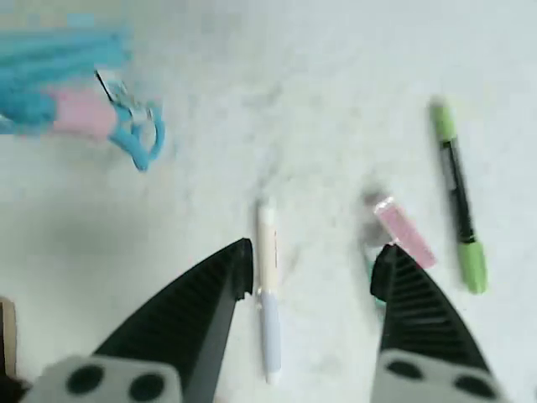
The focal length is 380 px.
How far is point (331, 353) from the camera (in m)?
0.28
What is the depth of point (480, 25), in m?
0.27
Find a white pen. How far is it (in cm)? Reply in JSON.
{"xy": [268, 286], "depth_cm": 26.9}
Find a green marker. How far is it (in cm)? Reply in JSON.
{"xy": [457, 197], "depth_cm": 27.1}
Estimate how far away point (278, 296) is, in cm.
27.2
